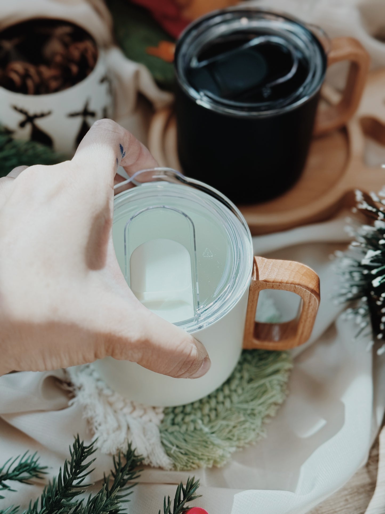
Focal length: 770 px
How wide is the black insulated mug at [256, 98], for grasping purposes? About 10.3 centimetres
Which is the more distant of the black insulated mug at [256, 98] and the white insulated mug at [198, 281]? The black insulated mug
The black mug lid at [249, 62] is how far from the camera? About 46.3 centimetres
Can you tell how far the wooden handle of black mug at [351, 86] is from the camera? About 51.4 centimetres
